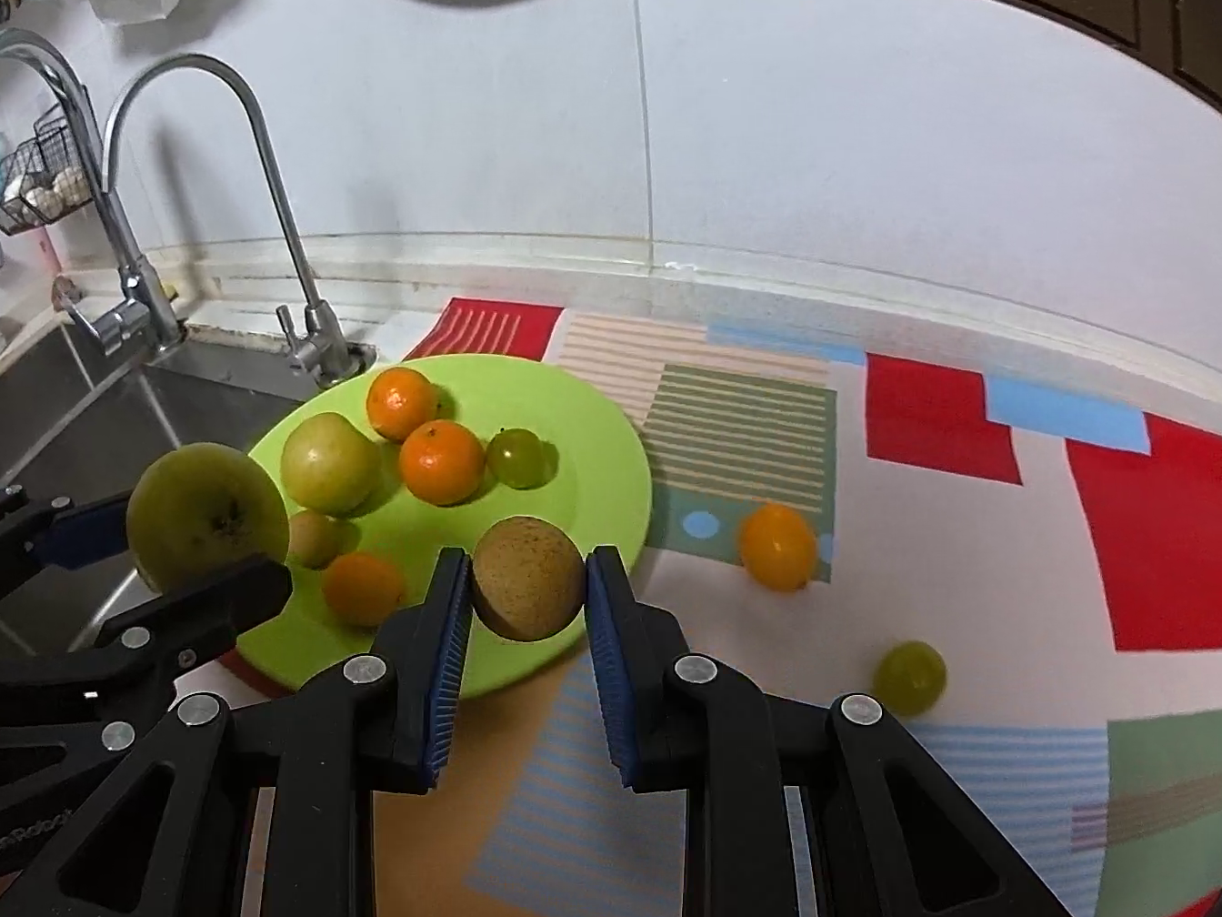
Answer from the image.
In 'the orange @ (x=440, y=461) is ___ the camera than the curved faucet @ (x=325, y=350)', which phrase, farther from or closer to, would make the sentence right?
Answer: Closer to
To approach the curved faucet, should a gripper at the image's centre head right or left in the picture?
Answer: Left
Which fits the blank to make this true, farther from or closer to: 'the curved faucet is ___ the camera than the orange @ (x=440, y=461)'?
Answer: Farther from
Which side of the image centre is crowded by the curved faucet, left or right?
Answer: Left
